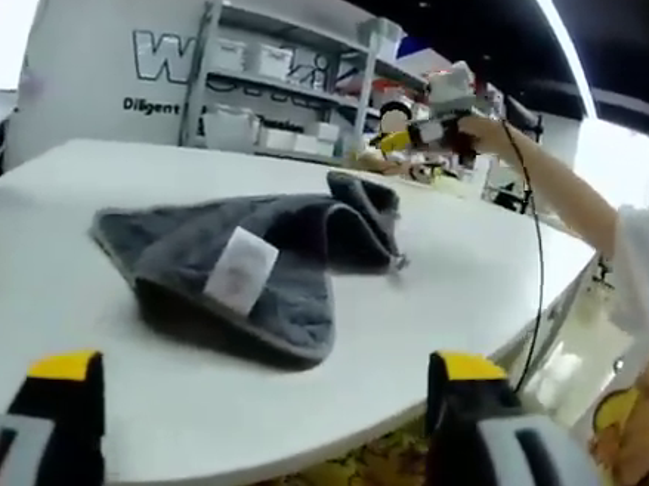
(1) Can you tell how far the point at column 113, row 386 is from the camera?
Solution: 12.5 centimeters.
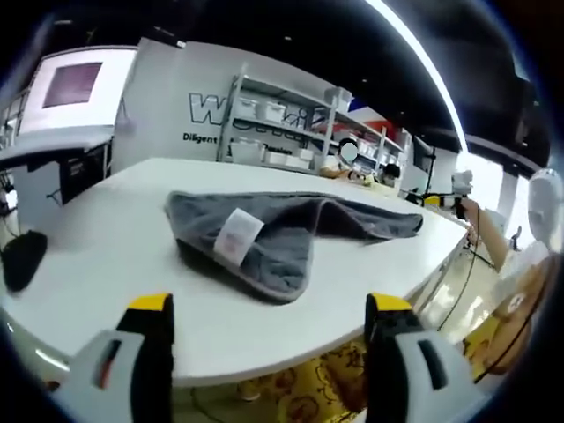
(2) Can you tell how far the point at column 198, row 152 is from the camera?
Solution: 249.3 centimeters.
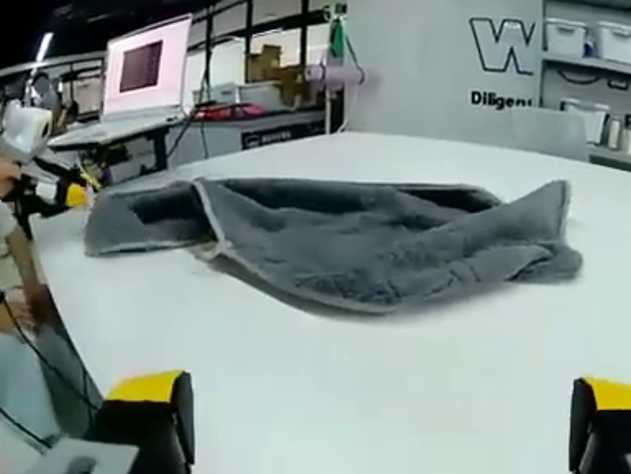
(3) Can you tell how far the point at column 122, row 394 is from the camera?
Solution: 8.9 centimeters.
